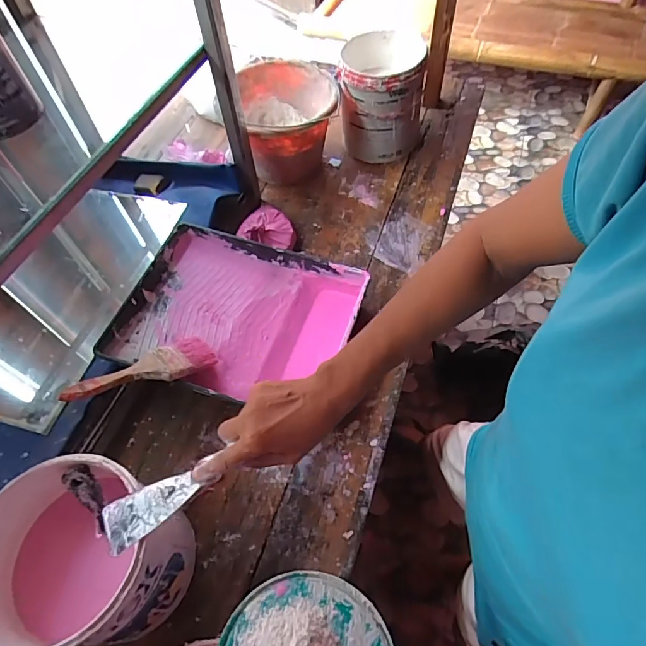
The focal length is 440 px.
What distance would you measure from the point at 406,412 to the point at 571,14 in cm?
217.6

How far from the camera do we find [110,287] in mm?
1268

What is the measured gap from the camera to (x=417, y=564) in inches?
45.98

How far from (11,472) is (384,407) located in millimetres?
547

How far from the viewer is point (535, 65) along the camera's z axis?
2062 millimetres

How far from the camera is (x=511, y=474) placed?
0.294m

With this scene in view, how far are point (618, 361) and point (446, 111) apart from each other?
1047mm

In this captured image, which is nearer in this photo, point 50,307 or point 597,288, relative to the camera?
point 597,288

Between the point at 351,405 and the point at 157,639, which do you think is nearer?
the point at 351,405

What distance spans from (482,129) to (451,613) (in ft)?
7.096

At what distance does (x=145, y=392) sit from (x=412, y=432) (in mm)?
863

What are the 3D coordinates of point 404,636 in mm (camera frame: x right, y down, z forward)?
(207, 795, 1103)

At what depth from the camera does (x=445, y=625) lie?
44.04 inches

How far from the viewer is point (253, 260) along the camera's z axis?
778 mm

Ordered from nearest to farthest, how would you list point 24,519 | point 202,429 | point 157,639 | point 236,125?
point 24,519 → point 157,639 → point 202,429 → point 236,125

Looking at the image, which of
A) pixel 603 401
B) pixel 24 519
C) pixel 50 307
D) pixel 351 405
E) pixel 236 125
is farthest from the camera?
pixel 50 307

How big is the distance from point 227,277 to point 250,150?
0.261 meters

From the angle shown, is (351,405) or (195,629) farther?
(195,629)

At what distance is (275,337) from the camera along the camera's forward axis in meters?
0.709

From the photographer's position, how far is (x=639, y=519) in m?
0.202

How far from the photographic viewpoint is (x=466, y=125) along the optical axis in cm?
104.3

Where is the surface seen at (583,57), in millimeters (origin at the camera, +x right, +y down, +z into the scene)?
(1165, -1185, 1991)

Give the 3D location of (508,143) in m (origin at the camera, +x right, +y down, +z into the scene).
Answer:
(0.940, -0.908, 2.247)
